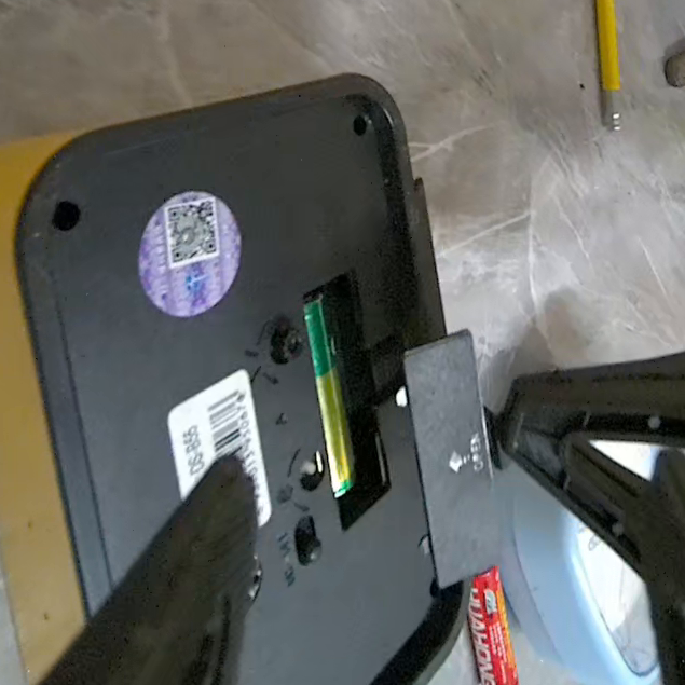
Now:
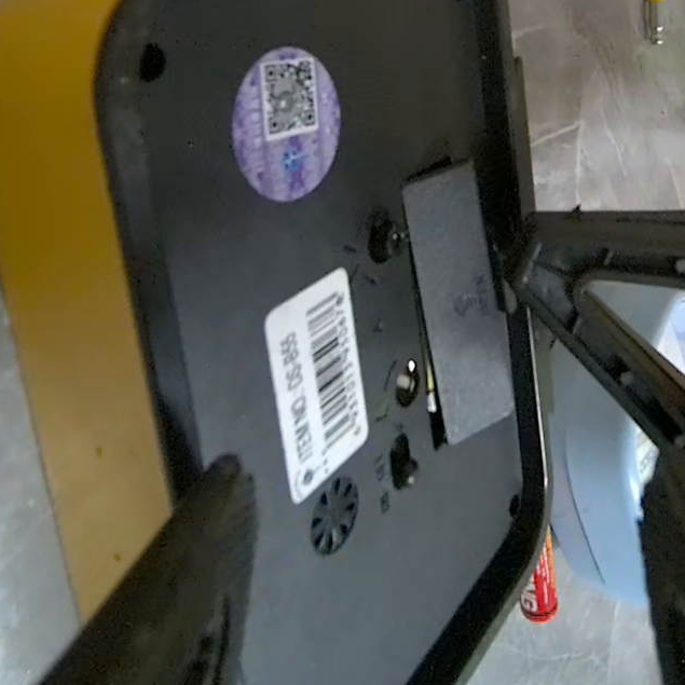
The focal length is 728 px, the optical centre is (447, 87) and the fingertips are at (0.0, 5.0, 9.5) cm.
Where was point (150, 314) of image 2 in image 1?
[56, 417]
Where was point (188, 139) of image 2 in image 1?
[97, 273]
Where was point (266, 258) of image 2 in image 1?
[170, 364]
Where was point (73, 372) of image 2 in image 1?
[13, 463]
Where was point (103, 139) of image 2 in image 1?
[21, 281]
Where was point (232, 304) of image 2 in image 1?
[137, 404]
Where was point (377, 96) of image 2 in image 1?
[277, 222]
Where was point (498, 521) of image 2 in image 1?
[418, 602]
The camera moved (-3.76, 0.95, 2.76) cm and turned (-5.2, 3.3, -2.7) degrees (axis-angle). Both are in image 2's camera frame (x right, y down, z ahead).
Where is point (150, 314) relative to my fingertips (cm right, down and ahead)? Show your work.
Same point in image 1: (56, 417)
Lens distortion: small
Without the rotation = (56, 417) rotated by (5.2, -3.3, 2.7) degrees = (2, 330)
Shift in x = 2 - 150 = -148 px
Pixels from centre = 2 - 447 = -445 px
Depth = (focal length * move right - pixels from centre * move ahead) / shift = (728 * (-3.76) - (-445) * 2.76) / (-148) = (-2737.28 - (-1228.2)) / (-148) = -1509.08 / (-148) = 10.2 cm
Right of the camera ~ -4.2 cm
Down from the camera ~ 3.0 cm
Offset = (right, down, depth) - fingertips = (-4.2, 3.0, 10.2) - (0.0, 5.0, 9.5) = (-4.2, -2.0, 0.7) cm
Between the fingers? no
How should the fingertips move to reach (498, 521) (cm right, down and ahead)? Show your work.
Same point in image 1: (418, 602)
Lens distortion: small
Without the rotation = (418, 602) rotated by (5.2, -3.3, 2.7) degrees = (357, 508)
Shift in x = 357 - 498 = -141 px
Pixels from centre = 357 - 447 = -90 px
Depth = (focal length * move right - pixels from centre * move ahead) / shift = (728 * (-3.76) - (-90) * 2.76) / (-141) = (-2737.28 - (-248.4)) / (-141) = -2488.88 / (-141) = 17.7 cm
Right of the camera ~ 1.3 cm
Down from the camera ~ 9.9 cm
Offset = (right, down, depth) - fingertips = (1.3, 9.9, 17.7) - (0.0, 5.0, 9.5) = (1.3, 4.9, 8.2) cm
Between the fingers? no
